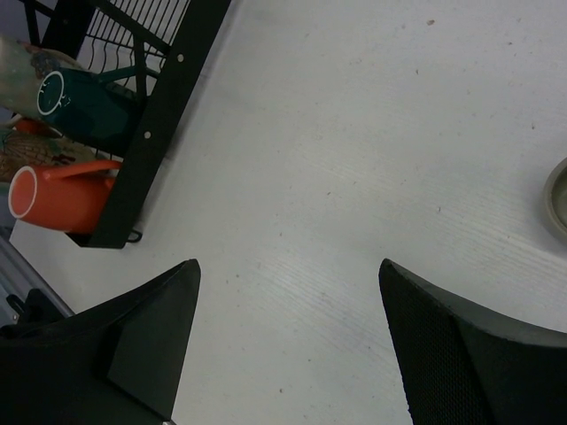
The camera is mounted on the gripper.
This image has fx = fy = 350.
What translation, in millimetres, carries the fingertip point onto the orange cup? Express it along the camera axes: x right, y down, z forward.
[-249, -39, 221]
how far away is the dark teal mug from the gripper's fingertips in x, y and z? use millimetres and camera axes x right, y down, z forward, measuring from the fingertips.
[-208, -132, 196]
